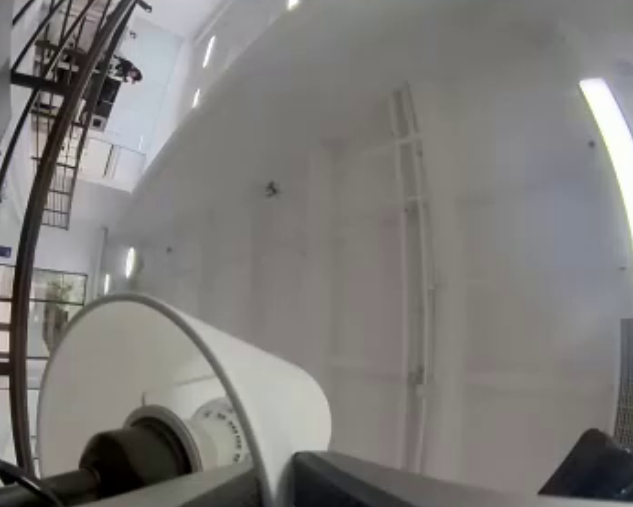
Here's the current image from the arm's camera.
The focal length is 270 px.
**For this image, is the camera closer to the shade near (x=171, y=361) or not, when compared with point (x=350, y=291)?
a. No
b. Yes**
b

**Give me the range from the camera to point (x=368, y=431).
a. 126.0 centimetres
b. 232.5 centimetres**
b

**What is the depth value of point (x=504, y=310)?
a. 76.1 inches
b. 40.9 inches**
a

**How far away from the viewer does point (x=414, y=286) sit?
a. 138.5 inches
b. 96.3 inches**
b

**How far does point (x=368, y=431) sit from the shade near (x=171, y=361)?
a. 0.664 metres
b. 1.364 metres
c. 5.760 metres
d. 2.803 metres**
d

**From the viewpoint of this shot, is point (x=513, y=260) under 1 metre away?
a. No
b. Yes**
a

